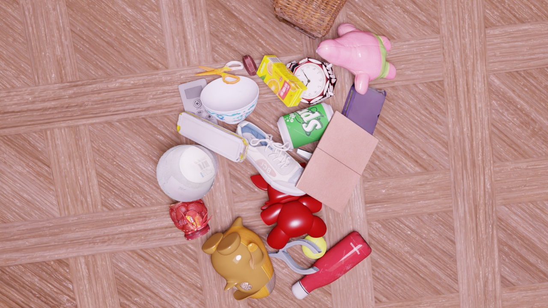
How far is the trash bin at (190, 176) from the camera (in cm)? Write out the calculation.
Opposite edges: (156, 172), (217, 172)
Real size ~ 15.0 cm
Apparent size = 217 - 156 = 61 px
Focal length ~ 390 px
Distance from the camera = focal length * real size / apparent size = 390 * 15.0 / 61 = 95.9 cm
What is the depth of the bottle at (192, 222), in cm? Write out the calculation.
Opposite edges: (179, 201), (197, 238)
Real size ~ 10.6 cm
Apparent size = sqrt((197 - 179)**2 + (238 - 201)**2) = 41 px
Distance from the camera = focal length * real size / apparent size = 390 * 10.6 / 41 = 100.8 cm
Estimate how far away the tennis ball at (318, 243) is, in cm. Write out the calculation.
Opposite edges: (301, 247), (326, 247)
Real size ~ 6.8 cm
Apparent size = 326 - 301 = 25 px
Distance from the camera = focal length * real size / apparent size = 390 * 6.8 / 25 = 106.1 cm
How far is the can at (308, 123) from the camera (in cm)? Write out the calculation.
Opposite edges: (279, 131), (333, 112)
Real size ~ 14.5 cm
Apparent size = sqrt((333 - 279)**2 + (131 - 112)**2) = 57 px
Distance from the camera = focal length * real size / apparent size = 390 * 14.5 / 57 = 99.2 cm
